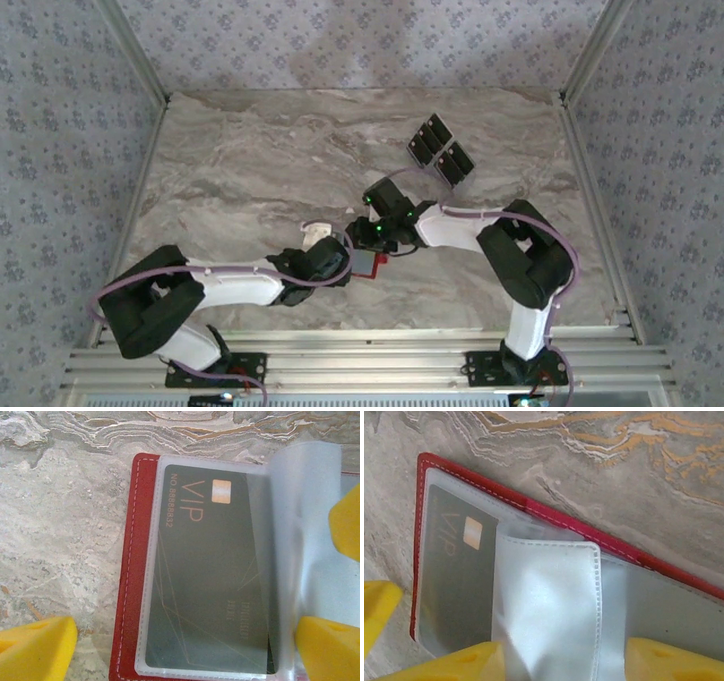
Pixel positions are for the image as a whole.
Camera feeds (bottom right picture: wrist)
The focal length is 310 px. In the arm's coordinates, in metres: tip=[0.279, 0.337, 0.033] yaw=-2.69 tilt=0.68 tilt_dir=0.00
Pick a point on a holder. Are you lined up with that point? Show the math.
Holder: pixel (665, 569)
Spot straight below the gripper: (579, 643)
Gap right in the image ≈ 0.024 m
Gap up in the image ≈ 0.026 m
Image right, in the arm's axes = (cos(yaw), sin(yaw)) = (cos(-2.69), sin(-2.69)) = (-0.900, -0.436)
Image up, in the arm's axes = (-sin(yaw), cos(yaw)) = (0.436, -0.900)
Move = gap right × image right + gap up × image up = 0.024 × (-0.900, -0.436) + 0.026 × (0.436, -0.900) = (-0.010, -0.034) m
Target = tip + move = (0.279, 0.337) + (-0.010, -0.034) = (0.269, 0.303) m
Length of the move = √((-0.010)² + (-0.034)²) = 0.035 m
Lined up (within 0.02 m)? 0.035 ≥ 0.02, so no
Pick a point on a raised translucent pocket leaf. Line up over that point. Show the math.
Raised translucent pocket leaf: pixel (549, 616)
Spot straight below the gripper: (579, 643)
Gap right in the image ≈ -0.009 m
Gap up in the image ≈ 0.009 m
Image right, in the arm's axes = (cos(yaw), sin(yaw)) = (cos(-2.69), sin(-2.69)) = (-0.900, -0.436)
Image up, in the arm's axes = (-sin(yaw), cos(yaw)) = (0.436, -0.900)
Move = gap right × image right + gap up × image up = -0.009 × (-0.900, -0.436) + 0.009 × (0.436, -0.900) = (0.012, -0.004) m
Target = tip + move = (0.279, 0.337) + (0.012, -0.004) = (0.291, 0.333) m
Length of the move = √(0.012² + (-0.004)²) = 0.013 m
Lined up to begin with (within 0.02 m)? 0.013 < 0.02, so yes
